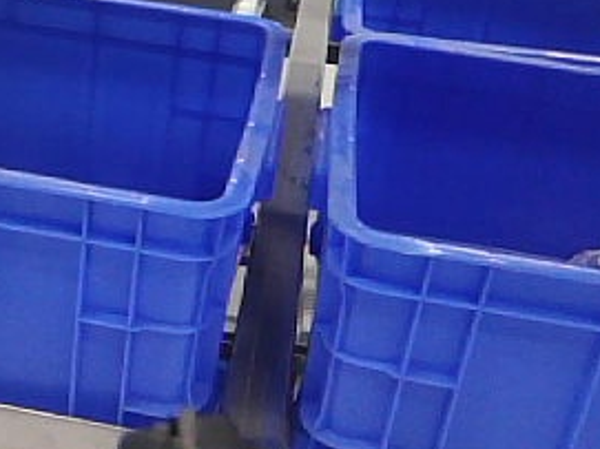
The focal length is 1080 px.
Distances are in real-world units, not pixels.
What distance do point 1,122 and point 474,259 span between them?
45.7cm

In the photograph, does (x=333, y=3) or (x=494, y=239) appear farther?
(x=333, y=3)

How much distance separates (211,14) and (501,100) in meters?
0.22

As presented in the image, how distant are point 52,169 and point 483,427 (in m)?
0.43

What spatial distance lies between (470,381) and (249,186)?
152mm

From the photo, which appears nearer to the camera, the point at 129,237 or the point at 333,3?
the point at 129,237

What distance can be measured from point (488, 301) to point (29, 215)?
235mm

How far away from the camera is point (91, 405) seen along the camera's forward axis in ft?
1.99

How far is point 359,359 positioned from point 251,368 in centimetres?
10.7

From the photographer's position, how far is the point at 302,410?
0.62 m

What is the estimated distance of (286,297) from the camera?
739mm

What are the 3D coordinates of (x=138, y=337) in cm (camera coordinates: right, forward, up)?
(-8.7, 58.1, -6.1)

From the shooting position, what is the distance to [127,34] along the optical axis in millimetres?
808

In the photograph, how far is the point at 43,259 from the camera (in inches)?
22.12

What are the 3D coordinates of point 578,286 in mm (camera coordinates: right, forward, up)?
(133, 543, -30)

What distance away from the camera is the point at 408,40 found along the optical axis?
810 millimetres

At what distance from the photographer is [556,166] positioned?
0.83 m

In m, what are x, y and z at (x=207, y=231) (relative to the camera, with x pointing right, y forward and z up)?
(-0.047, 0.544, -0.003)

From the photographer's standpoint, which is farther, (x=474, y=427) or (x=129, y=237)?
(x=474, y=427)

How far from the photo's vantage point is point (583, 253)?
849 millimetres

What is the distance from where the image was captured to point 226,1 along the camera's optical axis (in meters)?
1.48

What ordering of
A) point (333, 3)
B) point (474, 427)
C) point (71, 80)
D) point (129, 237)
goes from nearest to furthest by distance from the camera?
point (129, 237) < point (474, 427) < point (71, 80) < point (333, 3)

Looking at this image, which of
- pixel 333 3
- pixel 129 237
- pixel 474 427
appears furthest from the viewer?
pixel 333 3
